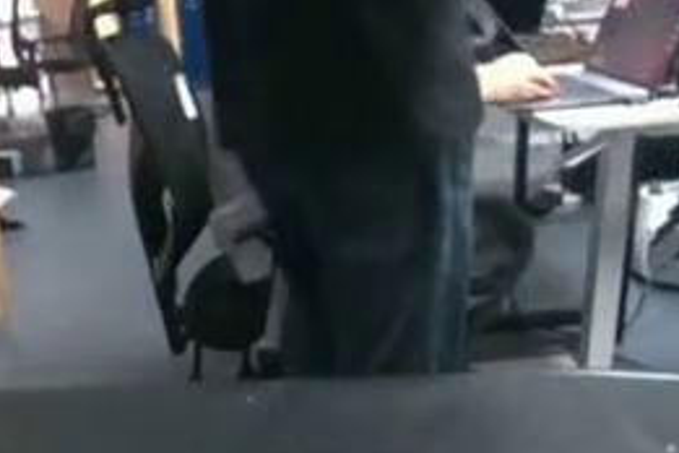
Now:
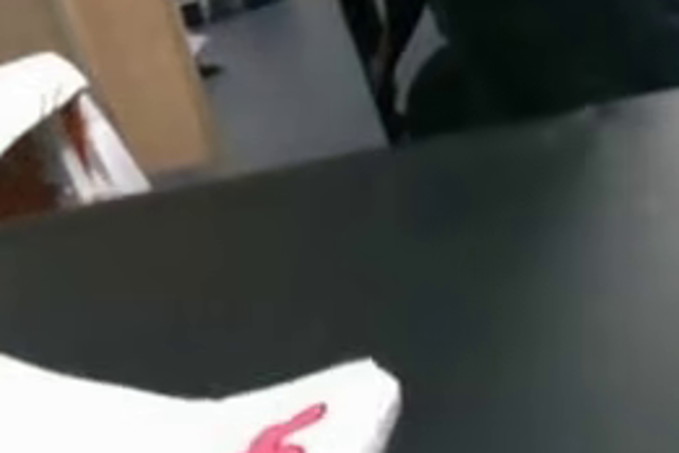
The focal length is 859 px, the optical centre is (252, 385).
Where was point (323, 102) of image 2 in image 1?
[116, 274]
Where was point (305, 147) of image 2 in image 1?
[93, 314]
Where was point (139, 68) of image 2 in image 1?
out of view
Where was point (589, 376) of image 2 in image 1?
out of view
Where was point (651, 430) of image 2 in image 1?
out of view
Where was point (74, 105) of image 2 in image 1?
out of view
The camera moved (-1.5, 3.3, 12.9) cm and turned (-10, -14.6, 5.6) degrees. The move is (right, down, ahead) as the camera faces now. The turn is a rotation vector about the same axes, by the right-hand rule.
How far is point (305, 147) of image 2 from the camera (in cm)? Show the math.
Match in image 1: (93, 314)
Lens distortion: small
Corrected for the turn = (93, 314) rotated by (10, 14.6, -5.6) degrees = (299, 167)
Disparity in y = 167 - 147 = 20 px
Pixels from centre = 167 - 385 = -218 px
Depth = (focal length * move down - pixels from centre * move ahead) / disparity = (859 * 3.3 - (-218) * 12.9) / 20 = (2834.7 - (-2812.2)) / 20 = 5646.9 / 20 = 282.3 cm
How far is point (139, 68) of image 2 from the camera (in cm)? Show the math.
Match in image 1: out of view, so can't triangulate
Depth by eye ~ 251.2 cm
